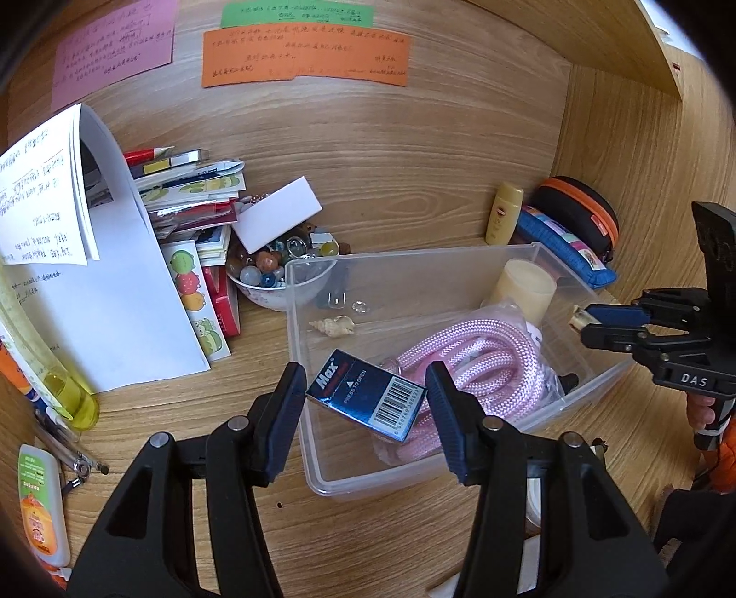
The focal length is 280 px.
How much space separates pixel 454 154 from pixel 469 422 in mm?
340

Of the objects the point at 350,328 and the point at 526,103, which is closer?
the point at 350,328

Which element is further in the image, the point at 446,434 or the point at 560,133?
the point at 560,133

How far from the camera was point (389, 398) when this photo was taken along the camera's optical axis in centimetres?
11.2

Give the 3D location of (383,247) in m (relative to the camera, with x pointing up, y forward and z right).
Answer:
(0.066, 0.364, 0.021)

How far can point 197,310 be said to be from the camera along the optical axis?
182mm

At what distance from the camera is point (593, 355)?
0.655ft

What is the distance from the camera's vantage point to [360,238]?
342 mm

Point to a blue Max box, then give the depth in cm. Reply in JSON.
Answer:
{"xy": [368, 395], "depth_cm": 11.2}

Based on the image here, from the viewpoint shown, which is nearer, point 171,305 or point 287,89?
point 171,305

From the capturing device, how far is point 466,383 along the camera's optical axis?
15.9cm

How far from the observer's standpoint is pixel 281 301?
23.2 centimetres

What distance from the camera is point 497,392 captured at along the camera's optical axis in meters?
0.144

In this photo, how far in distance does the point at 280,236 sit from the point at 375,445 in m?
0.182

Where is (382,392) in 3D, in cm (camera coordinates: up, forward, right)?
(-3.9, 11.3, 0.6)

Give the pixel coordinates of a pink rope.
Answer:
(478, 363)

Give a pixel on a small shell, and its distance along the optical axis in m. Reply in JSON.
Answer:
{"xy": [333, 326], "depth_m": 0.237}

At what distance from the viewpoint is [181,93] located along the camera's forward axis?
0.162m

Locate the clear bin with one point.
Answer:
(593,393)

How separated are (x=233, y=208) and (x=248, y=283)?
0.063m

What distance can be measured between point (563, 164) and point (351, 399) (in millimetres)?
512
